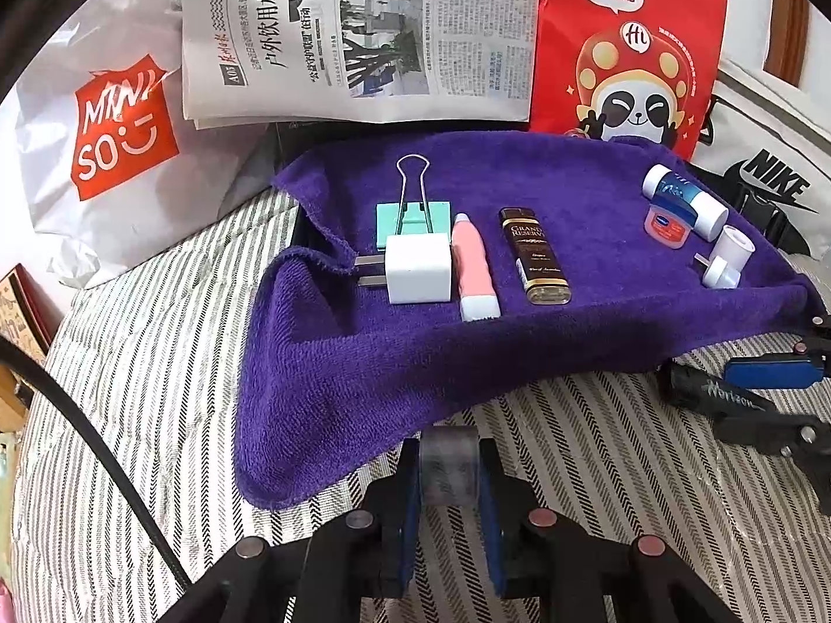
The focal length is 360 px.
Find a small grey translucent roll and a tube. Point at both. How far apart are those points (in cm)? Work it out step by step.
Small grey translucent roll: pixel (450, 474), depth ≈ 11.1 cm
Tube: pixel (695, 389), depth ≈ 13.0 cm
Gap across the image ≈ 11.2 cm
Depth gap = 13.0 - 11.1 = 1.9 cm
Distance = √(gap across the image² + depth gap²) = √(11.2² + 1.9²) = 11.4 cm
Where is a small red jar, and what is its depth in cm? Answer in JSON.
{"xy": [666, 220], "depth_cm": 19.8}
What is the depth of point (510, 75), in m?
0.216
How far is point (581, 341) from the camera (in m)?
0.124
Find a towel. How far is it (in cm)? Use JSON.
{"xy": [395, 375], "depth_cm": 11.1}
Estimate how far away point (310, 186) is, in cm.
17.7
